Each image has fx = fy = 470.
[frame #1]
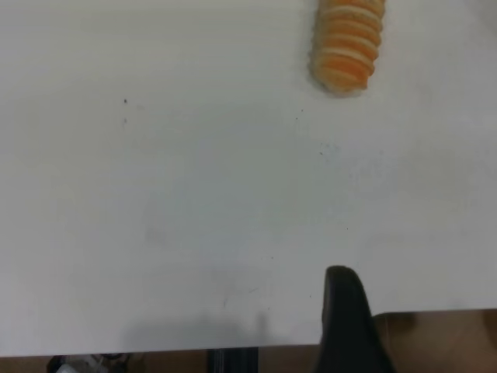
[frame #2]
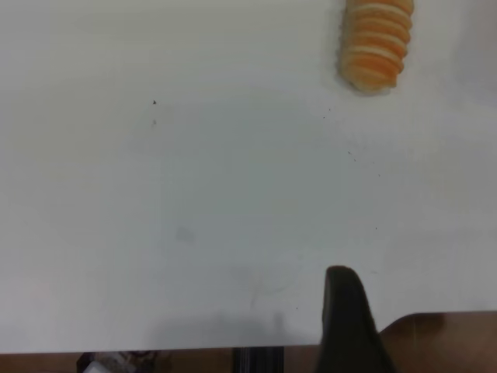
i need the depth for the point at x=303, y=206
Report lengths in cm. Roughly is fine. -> Its depth is about 45 centimetres.
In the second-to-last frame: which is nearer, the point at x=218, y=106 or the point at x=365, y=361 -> The point at x=365, y=361 sits closer.
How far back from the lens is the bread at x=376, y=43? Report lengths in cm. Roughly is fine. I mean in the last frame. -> It's about 45 centimetres away.
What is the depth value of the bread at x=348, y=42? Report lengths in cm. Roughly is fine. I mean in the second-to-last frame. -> Somewhere near 45 centimetres.
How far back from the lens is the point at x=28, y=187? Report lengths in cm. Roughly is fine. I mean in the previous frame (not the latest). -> About 44 centimetres.
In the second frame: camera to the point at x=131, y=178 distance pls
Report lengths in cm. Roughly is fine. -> 45 centimetres or so.
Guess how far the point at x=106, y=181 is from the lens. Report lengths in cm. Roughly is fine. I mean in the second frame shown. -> It's roughly 45 centimetres from the lens.
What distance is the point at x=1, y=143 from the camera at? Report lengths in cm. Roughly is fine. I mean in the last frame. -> Estimated at 46 centimetres.
